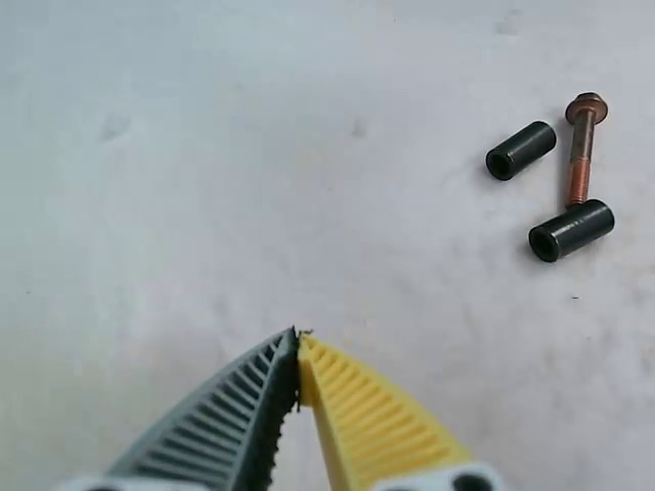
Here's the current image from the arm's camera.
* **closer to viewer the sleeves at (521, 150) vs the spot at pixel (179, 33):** sleeves at (521, 150)
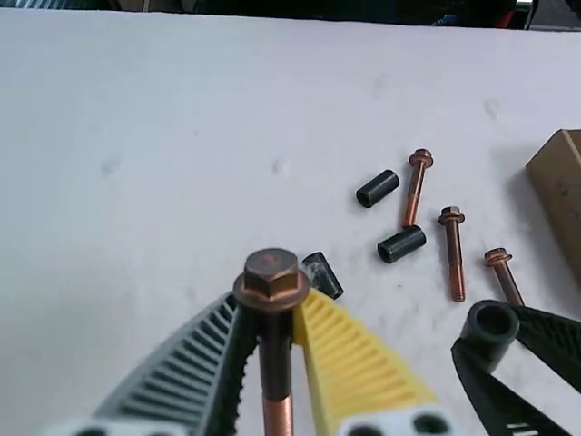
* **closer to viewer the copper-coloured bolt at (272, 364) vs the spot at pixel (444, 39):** copper-coloured bolt at (272, 364)
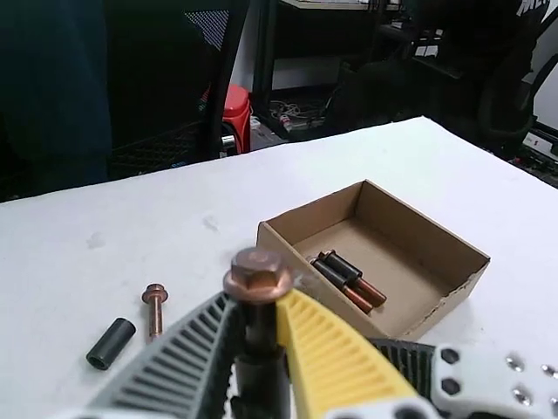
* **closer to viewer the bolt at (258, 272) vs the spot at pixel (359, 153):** bolt at (258, 272)
